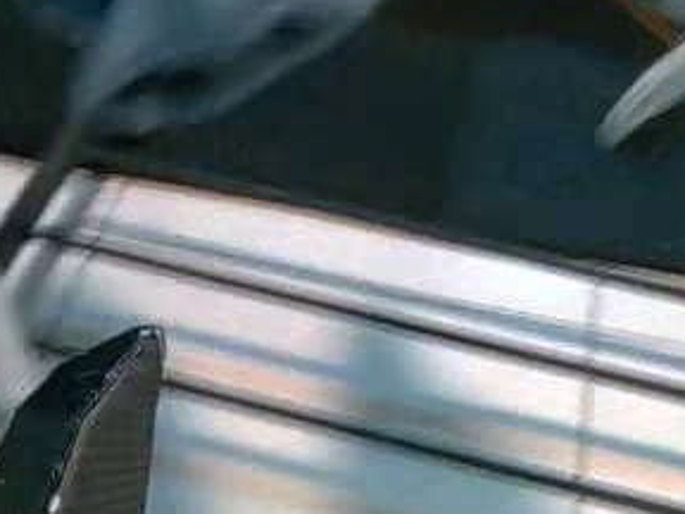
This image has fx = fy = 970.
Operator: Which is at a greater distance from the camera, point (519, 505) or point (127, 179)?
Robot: point (127, 179)
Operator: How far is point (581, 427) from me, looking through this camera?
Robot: 79.4 cm
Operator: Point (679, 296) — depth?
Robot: 84.6 cm
